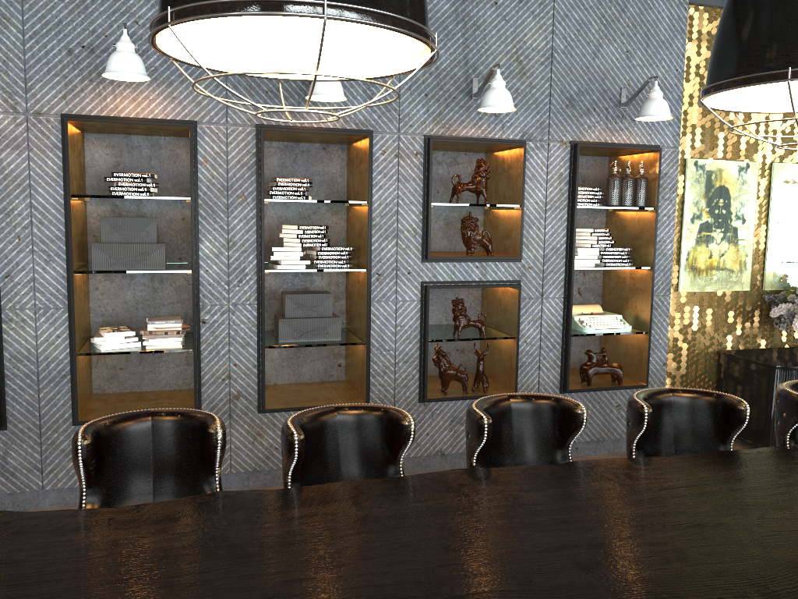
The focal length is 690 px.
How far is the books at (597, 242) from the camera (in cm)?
520.8
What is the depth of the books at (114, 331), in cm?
433.1
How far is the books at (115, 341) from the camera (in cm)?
432.8
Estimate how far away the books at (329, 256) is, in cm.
471.6
